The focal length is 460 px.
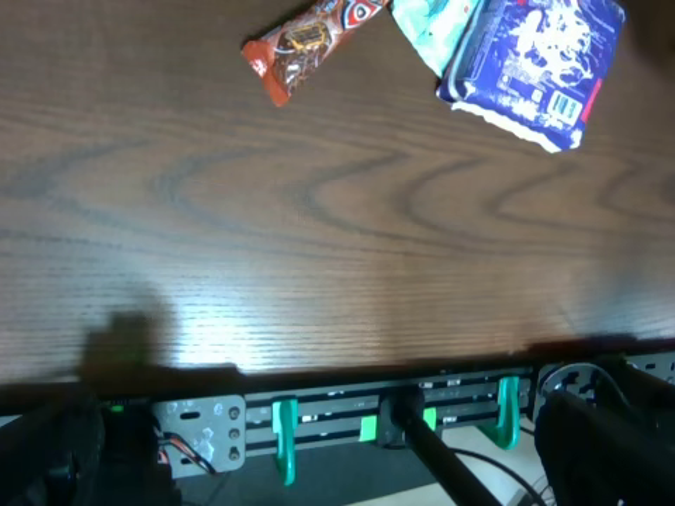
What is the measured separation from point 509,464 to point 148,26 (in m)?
0.555

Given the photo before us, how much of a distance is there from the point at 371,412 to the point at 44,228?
316 mm

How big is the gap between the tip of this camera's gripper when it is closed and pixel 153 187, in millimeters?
301

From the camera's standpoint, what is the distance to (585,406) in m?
0.085

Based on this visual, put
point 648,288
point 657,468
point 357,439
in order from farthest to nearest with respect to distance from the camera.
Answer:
point 648,288 > point 357,439 > point 657,468

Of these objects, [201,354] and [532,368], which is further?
[532,368]

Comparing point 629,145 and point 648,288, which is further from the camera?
point 648,288

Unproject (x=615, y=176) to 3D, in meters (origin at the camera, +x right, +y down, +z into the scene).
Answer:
(0.293, -0.081, 0.493)

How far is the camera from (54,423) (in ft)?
0.259

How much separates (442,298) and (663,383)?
0.718ft

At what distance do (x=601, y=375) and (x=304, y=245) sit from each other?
35.0 centimetres

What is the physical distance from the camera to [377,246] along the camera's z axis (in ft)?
1.374

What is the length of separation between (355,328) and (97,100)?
0.928 feet

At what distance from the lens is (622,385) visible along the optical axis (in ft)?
1.539

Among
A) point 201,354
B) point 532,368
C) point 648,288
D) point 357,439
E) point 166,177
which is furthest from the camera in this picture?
point 648,288

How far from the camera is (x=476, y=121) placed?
428 millimetres

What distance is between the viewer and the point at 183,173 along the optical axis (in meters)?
0.354

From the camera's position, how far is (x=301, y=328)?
1.343 feet

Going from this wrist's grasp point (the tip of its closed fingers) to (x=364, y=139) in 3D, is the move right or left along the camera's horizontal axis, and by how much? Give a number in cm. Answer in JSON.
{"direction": "right", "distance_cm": 2.8}

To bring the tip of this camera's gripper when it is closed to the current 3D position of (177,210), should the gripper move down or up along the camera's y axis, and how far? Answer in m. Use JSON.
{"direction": "up", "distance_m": 0.068}

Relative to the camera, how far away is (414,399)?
0.424m

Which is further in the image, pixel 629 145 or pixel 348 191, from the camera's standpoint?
pixel 629 145

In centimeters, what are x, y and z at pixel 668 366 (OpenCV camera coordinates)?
(38.3, 13.1, 54.1)

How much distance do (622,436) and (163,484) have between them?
37.0 cm

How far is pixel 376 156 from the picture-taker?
0.403 meters

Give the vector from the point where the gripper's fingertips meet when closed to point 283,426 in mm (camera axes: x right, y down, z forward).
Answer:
(-42, 115, 294)

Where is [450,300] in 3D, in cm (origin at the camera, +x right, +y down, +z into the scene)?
(11.1, 4.6, 45.5)
